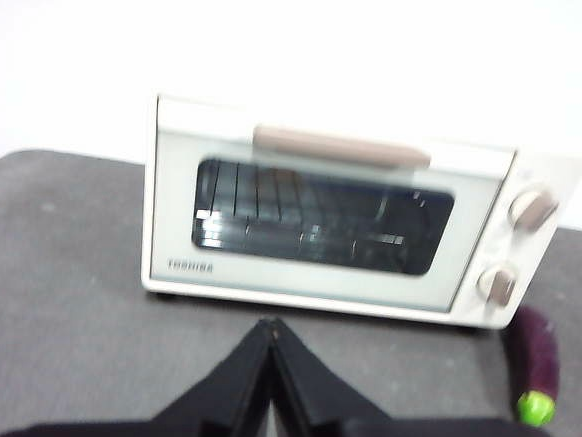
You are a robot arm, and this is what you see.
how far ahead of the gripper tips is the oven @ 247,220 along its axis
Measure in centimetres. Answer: Roughly 26.9 centimetres.
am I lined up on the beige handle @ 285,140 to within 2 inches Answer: yes
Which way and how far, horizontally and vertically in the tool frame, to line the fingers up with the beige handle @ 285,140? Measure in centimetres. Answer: Move the gripper 1.1 centimetres to the right and 2.2 centimetres up.
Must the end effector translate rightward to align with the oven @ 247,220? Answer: no
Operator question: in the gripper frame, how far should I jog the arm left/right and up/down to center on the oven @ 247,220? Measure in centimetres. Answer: Aligning the claw with the oven @ 247,220 in gripper coordinates takes 2.0 centimetres to the left and 5.0 centimetres down.
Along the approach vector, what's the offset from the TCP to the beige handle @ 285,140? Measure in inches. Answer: Roughly 9.5 inches ahead of the tips.
